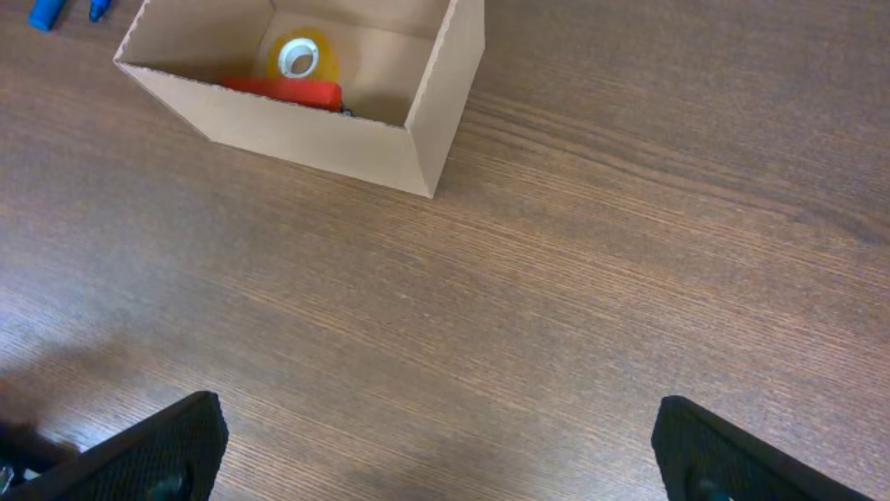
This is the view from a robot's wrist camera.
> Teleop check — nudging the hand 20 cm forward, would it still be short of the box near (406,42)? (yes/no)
yes
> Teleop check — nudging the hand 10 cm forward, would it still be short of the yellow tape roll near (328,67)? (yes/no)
yes
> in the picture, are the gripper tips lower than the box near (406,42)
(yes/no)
yes
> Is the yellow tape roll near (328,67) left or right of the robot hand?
left
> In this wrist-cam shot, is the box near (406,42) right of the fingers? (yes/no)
no
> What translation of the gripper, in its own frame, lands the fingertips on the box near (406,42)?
left: 3.0 cm, up: 7.2 cm and forward: 33.3 cm
